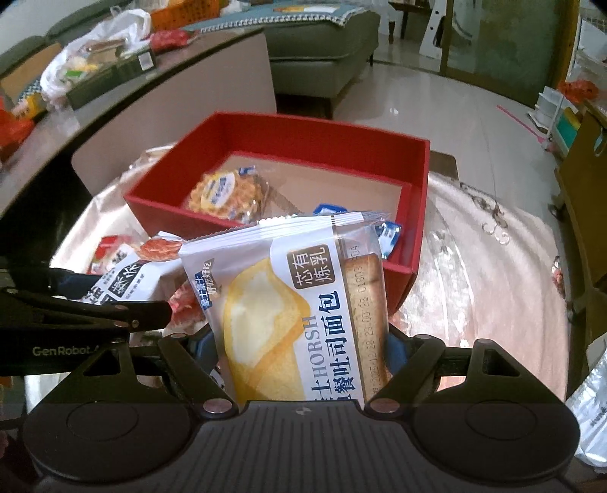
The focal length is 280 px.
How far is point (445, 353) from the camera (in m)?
0.082
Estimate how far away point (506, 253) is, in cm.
25.9
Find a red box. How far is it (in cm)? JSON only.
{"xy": [382, 158], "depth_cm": 31.3}
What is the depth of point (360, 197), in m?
0.317
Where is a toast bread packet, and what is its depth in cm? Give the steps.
Location: (291, 293)
Endpoints: (203, 309), (386, 309)
Apparent size = 386 − 203 = 183 px
True size ≈ 7.6 cm
Distance = focal length × true size / apparent size = 280 × 7.6 / 183 = 11.6 cm
